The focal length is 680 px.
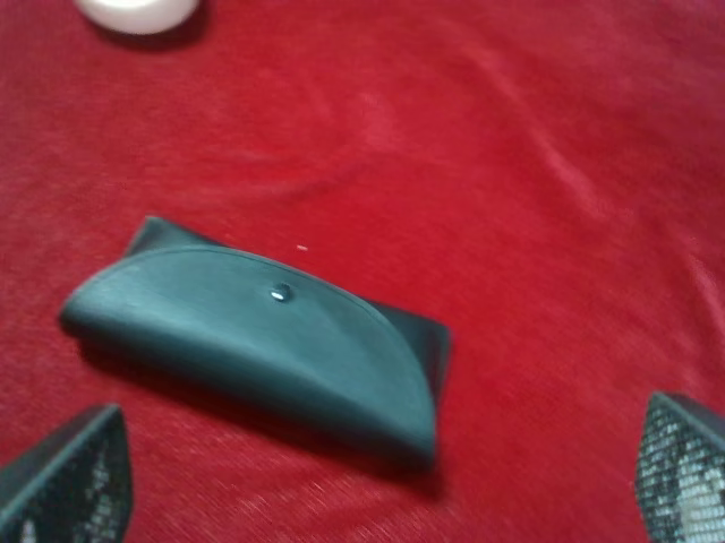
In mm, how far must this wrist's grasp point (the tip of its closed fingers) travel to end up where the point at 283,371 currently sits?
174

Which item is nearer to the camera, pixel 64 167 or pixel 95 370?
pixel 95 370

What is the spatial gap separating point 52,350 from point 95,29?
0.596ft

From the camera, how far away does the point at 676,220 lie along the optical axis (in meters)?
0.373

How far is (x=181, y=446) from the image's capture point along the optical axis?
31.4cm

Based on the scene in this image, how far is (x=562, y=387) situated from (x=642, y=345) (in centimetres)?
4.9

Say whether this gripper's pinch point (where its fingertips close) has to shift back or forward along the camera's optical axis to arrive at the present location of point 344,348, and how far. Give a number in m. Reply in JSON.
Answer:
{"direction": "forward", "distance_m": 0.176}

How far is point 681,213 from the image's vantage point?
37.5 cm

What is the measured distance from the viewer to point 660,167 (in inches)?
15.12

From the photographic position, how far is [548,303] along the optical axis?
1.147ft

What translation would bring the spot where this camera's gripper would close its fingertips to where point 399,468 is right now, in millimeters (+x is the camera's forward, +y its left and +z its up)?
(195, -13, -58)

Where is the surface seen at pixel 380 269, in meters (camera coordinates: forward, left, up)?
(0.347, -0.010, 0.004)

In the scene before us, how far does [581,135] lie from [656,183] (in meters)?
0.049

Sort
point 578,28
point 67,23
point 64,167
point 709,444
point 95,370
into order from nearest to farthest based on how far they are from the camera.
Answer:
point 709,444
point 95,370
point 64,167
point 67,23
point 578,28

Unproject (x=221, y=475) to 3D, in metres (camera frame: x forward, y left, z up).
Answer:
(0.310, 0.063, -0.090)

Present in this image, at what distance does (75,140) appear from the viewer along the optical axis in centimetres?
35.8

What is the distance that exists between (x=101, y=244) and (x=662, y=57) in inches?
13.25

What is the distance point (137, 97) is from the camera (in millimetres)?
369

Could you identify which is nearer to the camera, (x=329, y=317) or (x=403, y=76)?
(x=329, y=317)

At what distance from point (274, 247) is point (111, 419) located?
0.240 metres

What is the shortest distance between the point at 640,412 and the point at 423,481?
0.112 m

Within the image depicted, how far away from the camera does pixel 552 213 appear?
36.8 cm

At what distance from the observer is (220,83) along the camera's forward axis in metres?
0.376

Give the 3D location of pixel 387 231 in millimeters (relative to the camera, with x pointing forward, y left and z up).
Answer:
(355, -14, 24)

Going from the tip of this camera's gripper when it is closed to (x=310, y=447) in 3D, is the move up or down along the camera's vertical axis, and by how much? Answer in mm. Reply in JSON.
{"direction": "down", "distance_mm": 48}

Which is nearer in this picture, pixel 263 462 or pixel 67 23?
pixel 263 462

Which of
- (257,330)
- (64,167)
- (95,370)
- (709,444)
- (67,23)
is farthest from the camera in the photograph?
(67,23)
